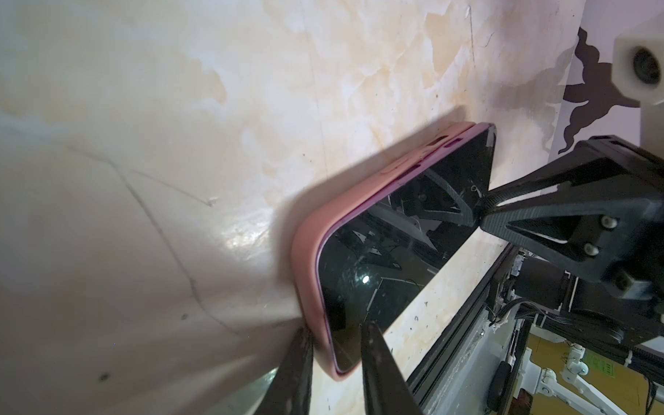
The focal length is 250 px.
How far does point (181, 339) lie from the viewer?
66 mm

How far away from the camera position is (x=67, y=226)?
46mm

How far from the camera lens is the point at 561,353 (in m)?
1.050

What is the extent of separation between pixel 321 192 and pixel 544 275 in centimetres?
42.5

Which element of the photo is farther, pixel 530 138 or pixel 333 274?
pixel 530 138

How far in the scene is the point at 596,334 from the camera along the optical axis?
0.984 feet

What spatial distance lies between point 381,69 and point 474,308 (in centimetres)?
30.4

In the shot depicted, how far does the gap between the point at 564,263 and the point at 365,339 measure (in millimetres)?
166

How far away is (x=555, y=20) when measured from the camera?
11.65 inches

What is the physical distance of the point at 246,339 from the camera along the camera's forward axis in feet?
0.262

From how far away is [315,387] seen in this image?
111 mm

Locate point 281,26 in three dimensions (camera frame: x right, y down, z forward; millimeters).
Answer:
(-14, -46, 65)

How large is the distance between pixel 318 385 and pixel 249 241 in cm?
8.0

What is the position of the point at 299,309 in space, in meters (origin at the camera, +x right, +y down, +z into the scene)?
(-0.012, 0.036, 0.093)

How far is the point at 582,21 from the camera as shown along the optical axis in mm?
478

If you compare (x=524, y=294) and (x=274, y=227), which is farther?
(x=524, y=294)
